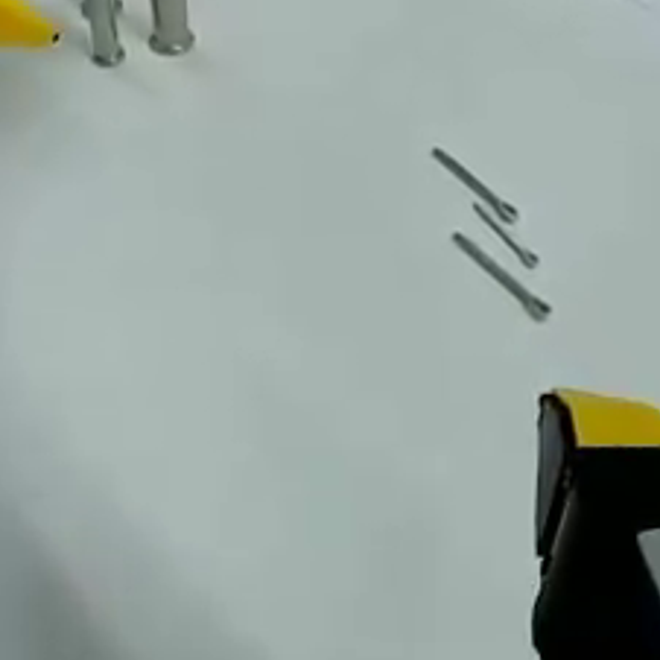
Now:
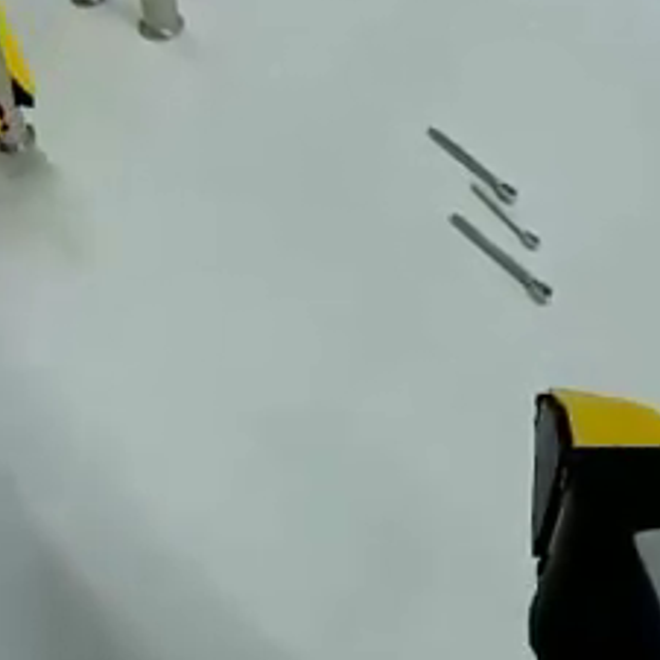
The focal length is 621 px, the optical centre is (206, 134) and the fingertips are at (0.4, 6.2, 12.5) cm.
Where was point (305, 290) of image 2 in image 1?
[312, 304]
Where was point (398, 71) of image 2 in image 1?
[403, 88]
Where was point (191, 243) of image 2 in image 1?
[200, 255]
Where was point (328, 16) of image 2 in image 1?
[336, 34]
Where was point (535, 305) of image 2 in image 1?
[534, 322]
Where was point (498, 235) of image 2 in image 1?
[499, 253]
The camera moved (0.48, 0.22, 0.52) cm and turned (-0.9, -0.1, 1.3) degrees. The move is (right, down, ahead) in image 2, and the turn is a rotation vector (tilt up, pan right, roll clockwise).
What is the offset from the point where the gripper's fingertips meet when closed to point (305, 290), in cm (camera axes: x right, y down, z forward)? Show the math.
Match in image 1: (312, 304)
Lens distortion: small
With the camera's turn undone = (312, 304) rotated by (0.9, 0.1, -1.3) degrees = (316, 291)
Disparity in x = 316 − 305 = 11 px
Pixels from centre = 316 − 206 = 110 px
Depth = (focal length × move right − pixels from centre × move ahead) ÷ disparity = (621 × 0.48 − 110 × 0.52) ÷ 11 = (298.08 − 57.2) ÷ 11 = 240.88 ÷ 11 = 21.9 cm
Right of the camera ≈ 3.6 cm
Down from the camera ≈ 5.7 cm
From the fingertips = (right, down, depth) − fingertips = (3.6, 5.7, 21.9) − (0.4, 6.2, 12.5) = (3.2, -0.5, 9.4) cm
Would the fingertips close on that exact spot? no
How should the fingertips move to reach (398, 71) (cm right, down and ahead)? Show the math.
Match in image 1: (403, 88)
Lens distortion: small
With the camera's turn undone = (403, 88) rotated by (0.9, 0.1, -1.3) degrees = (403, 74)
Disparity in x = 403 − 398 = 5 px, too small to triangulate
Depth by eye ≈ 30.8 cm
Right of the camera ≈ 9.9 cm
Down from the camera ≈ -3.2 cm
From the fingertips = (right, down, depth) − fingertips = (9.9, -3.2, 30.8) − (0.4, 6.2, 12.5) = (9.5, -9.4, 18.3) cm
Would the fingertips close on that exact spot? no
